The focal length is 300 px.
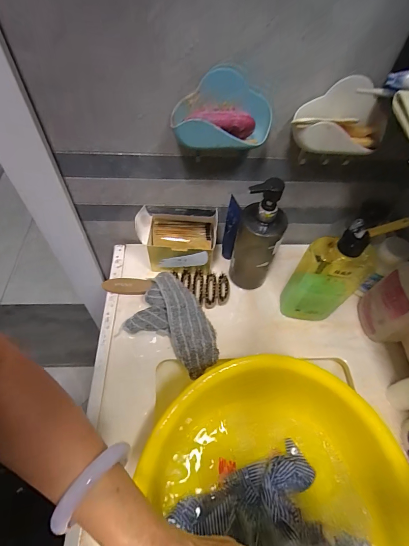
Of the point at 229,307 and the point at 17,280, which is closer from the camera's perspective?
the point at 229,307

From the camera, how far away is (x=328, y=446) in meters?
0.454

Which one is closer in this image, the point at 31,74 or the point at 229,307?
the point at 31,74

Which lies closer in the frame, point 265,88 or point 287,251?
point 265,88

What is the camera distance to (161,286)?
0.472m

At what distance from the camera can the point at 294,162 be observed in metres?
0.439

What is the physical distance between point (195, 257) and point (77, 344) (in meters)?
0.927

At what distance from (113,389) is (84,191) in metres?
0.305

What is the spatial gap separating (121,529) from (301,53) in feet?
1.532

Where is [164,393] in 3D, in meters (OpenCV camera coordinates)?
(-0.065, 0.194, 0.479)

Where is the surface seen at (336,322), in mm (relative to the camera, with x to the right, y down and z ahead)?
(225, 84, 510)

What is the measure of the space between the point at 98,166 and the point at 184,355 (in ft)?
1.006

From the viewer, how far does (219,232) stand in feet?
1.851

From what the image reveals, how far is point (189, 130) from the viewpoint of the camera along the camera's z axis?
350 millimetres

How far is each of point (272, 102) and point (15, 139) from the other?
1.097 ft

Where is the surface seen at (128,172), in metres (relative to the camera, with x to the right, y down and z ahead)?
(-0.114, -0.151, 0.447)

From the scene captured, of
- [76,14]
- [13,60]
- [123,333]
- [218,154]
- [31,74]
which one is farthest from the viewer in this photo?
[123,333]

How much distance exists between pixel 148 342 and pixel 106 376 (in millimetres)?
78

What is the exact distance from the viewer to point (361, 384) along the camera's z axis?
451 mm

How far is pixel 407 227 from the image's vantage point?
0.458 metres

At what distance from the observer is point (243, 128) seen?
0.354 metres

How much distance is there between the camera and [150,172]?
450mm

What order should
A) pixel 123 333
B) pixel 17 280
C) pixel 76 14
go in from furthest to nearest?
pixel 17 280 → pixel 123 333 → pixel 76 14
